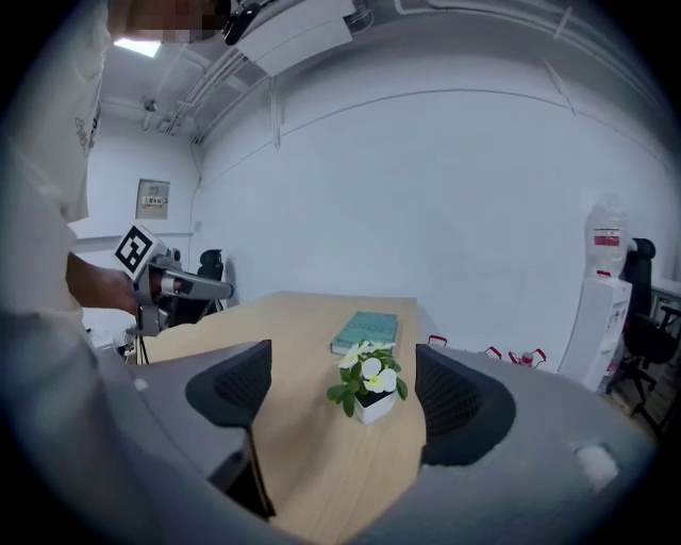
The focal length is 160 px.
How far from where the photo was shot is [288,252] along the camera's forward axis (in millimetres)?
1211

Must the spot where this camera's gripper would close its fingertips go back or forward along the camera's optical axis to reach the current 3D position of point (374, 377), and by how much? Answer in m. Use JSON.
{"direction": "forward", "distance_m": 0.093}

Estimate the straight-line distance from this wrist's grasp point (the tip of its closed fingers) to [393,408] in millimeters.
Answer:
266

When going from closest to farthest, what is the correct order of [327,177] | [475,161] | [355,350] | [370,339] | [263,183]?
1. [355,350]
2. [370,339]
3. [475,161]
4. [327,177]
5. [263,183]

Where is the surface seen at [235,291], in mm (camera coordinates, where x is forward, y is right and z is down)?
(1616, -1166, 250)

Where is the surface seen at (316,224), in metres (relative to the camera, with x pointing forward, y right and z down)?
(1.079, -0.161, -0.307)

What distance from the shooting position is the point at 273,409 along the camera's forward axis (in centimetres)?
24.2

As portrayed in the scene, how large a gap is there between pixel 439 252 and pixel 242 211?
5.538ft

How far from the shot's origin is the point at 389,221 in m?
0.88

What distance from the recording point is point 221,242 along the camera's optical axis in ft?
5.27

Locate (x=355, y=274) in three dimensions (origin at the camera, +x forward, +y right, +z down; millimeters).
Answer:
(1010, 100, 33)

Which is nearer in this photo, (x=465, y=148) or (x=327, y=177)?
(x=465, y=148)

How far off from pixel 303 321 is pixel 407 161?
1.01 metres

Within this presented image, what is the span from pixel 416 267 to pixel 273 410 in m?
0.88

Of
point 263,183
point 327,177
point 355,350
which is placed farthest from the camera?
point 263,183

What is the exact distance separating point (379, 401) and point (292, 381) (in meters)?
0.22

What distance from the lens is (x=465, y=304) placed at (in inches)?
30.12

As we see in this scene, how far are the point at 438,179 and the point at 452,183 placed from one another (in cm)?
7.9

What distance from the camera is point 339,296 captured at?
101.1 cm

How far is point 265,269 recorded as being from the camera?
1.35m

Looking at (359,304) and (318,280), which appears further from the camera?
(318,280)

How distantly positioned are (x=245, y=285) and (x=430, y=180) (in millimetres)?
1780

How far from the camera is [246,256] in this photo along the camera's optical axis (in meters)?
1.44

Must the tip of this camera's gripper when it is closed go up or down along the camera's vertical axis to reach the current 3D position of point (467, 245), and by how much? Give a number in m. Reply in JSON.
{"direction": "up", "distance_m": 0.178}

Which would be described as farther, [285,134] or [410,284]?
[285,134]

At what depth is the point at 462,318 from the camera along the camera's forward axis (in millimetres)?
778

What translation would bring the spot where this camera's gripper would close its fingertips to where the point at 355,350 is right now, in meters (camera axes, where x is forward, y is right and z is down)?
(0.138, 0.033, 0.080)
